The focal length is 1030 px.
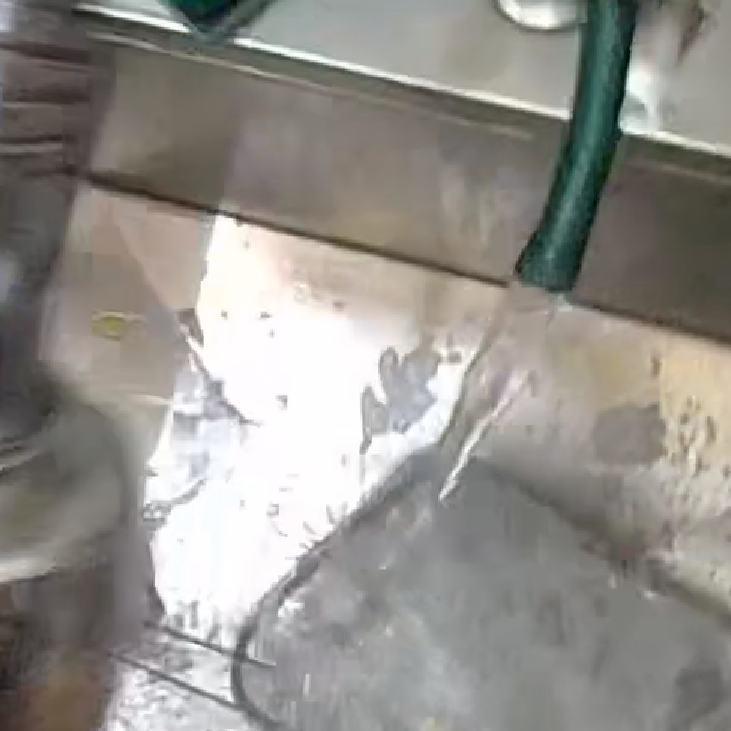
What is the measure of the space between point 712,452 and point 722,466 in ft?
0.035

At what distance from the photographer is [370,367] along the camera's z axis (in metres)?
0.680

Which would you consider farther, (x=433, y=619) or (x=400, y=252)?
(x=400, y=252)

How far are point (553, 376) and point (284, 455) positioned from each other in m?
0.183

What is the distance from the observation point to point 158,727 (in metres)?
0.661

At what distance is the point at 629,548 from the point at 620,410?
88 mm

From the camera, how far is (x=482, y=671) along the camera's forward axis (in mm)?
484

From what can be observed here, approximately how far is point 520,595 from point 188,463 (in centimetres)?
26.8

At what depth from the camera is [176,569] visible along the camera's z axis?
680 millimetres

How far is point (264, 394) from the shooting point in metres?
0.690

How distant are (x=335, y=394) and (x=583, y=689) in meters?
0.279

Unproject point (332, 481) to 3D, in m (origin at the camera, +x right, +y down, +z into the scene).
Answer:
(-0.022, 0.076, 0.675)

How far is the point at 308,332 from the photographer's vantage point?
68.9cm

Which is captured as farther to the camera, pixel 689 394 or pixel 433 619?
pixel 689 394

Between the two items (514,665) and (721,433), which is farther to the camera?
(721,433)

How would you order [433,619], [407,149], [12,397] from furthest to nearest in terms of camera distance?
[407,149]
[433,619]
[12,397]

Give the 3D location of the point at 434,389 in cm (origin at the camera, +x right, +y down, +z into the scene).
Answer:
(4.4, 1.6, 66.8)

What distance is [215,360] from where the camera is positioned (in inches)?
27.37

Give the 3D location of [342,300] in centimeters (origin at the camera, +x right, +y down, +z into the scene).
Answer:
(-1.5, -4.2, 68.5)

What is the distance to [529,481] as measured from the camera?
65.5cm

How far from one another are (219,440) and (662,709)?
0.342 m

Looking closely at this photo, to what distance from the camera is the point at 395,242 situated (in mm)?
672

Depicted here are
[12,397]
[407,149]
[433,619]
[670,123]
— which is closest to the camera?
[12,397]
